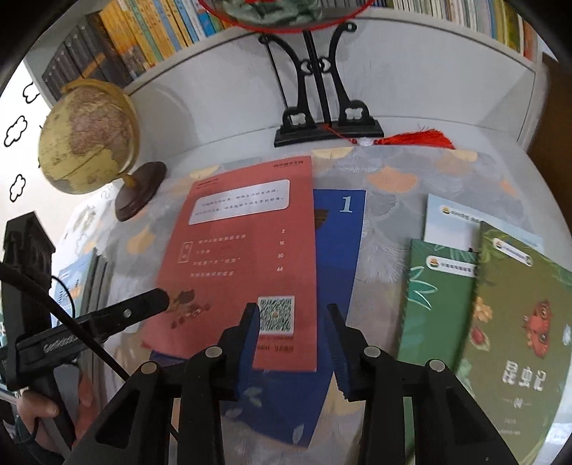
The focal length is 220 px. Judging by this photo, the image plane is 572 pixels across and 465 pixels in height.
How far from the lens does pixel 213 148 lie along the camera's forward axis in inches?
13.25

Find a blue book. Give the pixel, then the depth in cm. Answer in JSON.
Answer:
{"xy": [336, 258], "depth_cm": 17.4}

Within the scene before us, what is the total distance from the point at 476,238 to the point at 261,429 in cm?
23.4

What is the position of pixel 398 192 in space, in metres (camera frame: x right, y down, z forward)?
(0.112, -0.062, 0.198)

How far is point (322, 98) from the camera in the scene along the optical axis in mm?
229

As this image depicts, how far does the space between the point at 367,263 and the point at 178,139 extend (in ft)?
1.293

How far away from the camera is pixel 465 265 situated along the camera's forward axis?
13.6 cm

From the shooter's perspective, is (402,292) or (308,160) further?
(308,160)

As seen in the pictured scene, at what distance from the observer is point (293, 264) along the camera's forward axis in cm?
17.6

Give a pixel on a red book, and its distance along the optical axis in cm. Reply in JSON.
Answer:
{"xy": [246, 258], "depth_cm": 19.0}

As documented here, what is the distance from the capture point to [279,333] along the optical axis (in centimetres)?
15.2

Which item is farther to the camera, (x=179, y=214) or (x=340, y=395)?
(x=179, y=214)

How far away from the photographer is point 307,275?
0.169 metres

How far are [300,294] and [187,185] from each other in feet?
0.801

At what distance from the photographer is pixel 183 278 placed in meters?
0.196

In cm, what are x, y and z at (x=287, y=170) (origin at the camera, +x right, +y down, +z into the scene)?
(-0.1, -9.3, 23.5)

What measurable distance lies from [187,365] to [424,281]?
0.520ft

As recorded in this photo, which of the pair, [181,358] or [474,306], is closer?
[474,306]

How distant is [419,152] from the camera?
0.222m
